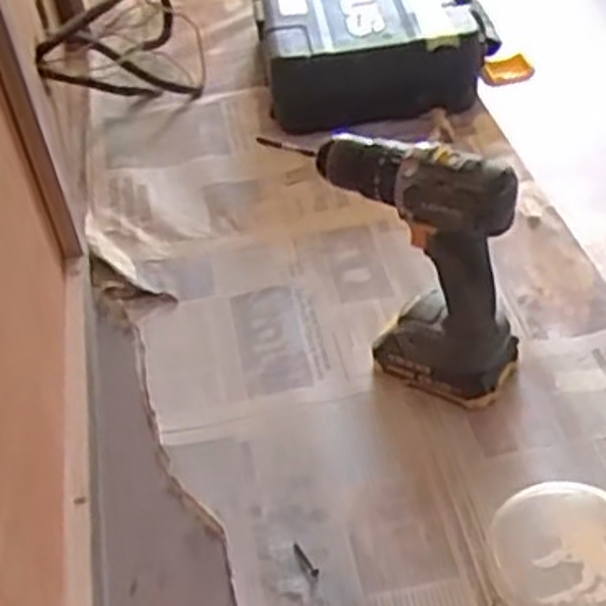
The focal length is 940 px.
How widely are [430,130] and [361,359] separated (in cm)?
36.5

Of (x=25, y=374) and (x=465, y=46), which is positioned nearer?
(x=25, y=374)

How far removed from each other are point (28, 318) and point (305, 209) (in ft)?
1.267

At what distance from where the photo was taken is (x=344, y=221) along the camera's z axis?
100.8cm

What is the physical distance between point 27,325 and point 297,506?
253 mm

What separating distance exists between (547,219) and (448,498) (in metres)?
0.370

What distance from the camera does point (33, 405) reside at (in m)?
0.709

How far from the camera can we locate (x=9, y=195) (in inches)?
30.27

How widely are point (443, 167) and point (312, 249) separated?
306 mm

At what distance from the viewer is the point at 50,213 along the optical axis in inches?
35.18

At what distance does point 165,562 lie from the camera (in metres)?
0.708

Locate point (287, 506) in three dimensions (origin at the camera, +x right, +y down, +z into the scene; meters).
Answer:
(-0.012, 0.160, 0.735)

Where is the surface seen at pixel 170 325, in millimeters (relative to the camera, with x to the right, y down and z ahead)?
(-128, 22, 908)

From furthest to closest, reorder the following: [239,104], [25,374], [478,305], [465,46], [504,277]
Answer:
1. [239,104]
2. [465,46]
3. [504,277]
4. [478,305]
5. [25,374]

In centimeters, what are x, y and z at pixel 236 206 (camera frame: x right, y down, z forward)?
(-7.4, -10.6, 104.5)

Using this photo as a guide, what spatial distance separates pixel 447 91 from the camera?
3.634 feet

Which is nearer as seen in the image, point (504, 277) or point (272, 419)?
point (272, 419)

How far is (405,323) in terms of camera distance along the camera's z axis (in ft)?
2.648

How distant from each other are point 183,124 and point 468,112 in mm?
352

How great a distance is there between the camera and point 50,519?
678 mm

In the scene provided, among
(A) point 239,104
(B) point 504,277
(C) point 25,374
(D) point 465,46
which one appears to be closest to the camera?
(C) point 25,374

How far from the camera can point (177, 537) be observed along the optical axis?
726mm

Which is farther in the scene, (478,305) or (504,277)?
(504,277)
